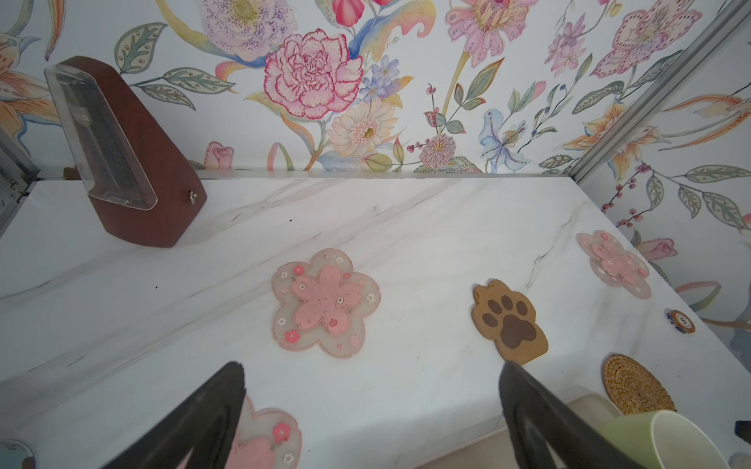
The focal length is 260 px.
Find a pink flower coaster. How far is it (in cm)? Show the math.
Position in the image: (327, 295)
Edges: (274, 293), (375, 309)
Span in pixels = √((375 − 274)² + (309 − 293)²) = 102 px
Real span ≈ 14.2 cm
Distance from the camera = focal length × real span ÷ span in pixels = 260 × 14.2 ÷ 102 = 36.2 cm
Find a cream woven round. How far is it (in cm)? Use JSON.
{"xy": [637, 393], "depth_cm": 39.1}
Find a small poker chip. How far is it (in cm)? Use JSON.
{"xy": [681, 323], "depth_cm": 48.8}
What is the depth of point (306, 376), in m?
0.314
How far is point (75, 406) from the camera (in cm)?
25.4
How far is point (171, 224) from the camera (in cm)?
36.2
